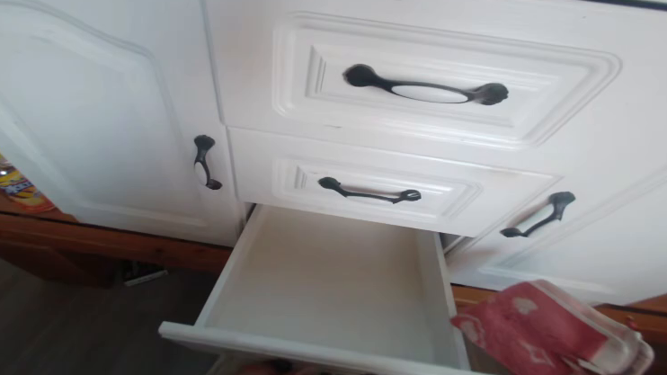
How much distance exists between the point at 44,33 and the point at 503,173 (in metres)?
0.531

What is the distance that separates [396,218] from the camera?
46.7cm

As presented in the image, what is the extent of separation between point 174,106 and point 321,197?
0.839ft

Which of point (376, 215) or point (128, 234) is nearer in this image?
point (376, 215)

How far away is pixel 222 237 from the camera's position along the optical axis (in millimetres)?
645

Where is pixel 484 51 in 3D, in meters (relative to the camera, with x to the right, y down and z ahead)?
(0.120, -0.142, 0.203)

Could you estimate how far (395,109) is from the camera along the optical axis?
0.254 metres

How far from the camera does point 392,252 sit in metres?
0.636

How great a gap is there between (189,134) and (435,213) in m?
0.380

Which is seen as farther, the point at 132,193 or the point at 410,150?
the point at 132,193

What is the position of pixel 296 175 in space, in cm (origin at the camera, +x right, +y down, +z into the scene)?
(-5.2, -2.4, 39.5)

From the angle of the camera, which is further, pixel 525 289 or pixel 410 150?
pixel 525 289

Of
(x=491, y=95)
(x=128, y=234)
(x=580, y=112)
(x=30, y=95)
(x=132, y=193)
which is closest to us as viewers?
(x=491, y=95)

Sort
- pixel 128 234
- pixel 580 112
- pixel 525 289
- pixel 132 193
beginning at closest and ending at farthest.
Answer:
pixel 580 112, pixel 525 289, pixel 132 193, pixel 128 234

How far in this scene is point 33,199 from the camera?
67.6 cm

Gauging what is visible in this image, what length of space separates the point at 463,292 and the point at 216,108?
2.449 ft

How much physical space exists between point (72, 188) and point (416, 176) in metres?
0.624

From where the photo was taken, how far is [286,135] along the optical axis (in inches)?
12.42

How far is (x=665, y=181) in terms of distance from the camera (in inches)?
13.49

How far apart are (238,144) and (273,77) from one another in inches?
5.58

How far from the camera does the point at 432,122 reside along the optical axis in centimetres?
26.8

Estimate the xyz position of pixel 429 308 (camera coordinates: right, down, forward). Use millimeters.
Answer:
(172, 283, 573)

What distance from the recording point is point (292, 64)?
0.230m
